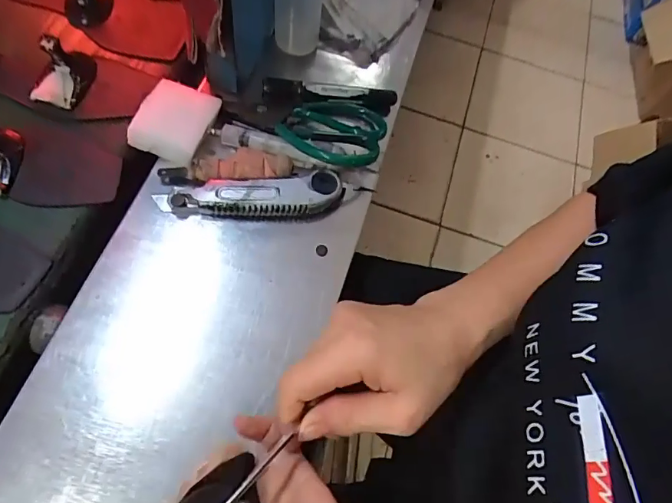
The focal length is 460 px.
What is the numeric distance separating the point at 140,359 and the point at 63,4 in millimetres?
432

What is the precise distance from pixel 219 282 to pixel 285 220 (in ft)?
0.27

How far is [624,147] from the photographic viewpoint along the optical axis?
126.3cm

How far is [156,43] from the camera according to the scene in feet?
1.82

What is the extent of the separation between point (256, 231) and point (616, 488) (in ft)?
1.03

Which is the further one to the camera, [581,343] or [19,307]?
[19,307]

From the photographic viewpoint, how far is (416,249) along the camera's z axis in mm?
1397

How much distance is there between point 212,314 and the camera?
37.5 cm

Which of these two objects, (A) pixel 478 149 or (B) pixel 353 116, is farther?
(A) pixel 478 149

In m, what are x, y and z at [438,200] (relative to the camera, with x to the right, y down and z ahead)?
(0.352, -0.175, 1.593)

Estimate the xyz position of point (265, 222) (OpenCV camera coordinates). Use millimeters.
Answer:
(-63, -26, 419)

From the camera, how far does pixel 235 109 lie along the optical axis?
0.45 m

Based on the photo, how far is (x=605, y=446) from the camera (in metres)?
0.19

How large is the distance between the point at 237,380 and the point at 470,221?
137.0 cm

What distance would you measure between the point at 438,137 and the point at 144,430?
1297 mm

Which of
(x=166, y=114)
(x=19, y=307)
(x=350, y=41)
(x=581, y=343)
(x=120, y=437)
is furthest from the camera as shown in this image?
(x=350, y=41)

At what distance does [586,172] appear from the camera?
1.52 meters

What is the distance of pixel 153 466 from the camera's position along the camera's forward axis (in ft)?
1.07

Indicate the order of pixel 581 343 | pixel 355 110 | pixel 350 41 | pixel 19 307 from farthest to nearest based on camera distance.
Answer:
pixel 350 41, pixel 355 110, pixel 19 307, pixel 581 343

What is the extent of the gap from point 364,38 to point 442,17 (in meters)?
1.05

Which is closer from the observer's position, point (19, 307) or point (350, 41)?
point (19, 307)

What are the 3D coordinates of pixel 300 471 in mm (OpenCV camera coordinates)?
(-20, 126, 265)

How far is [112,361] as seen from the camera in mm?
352
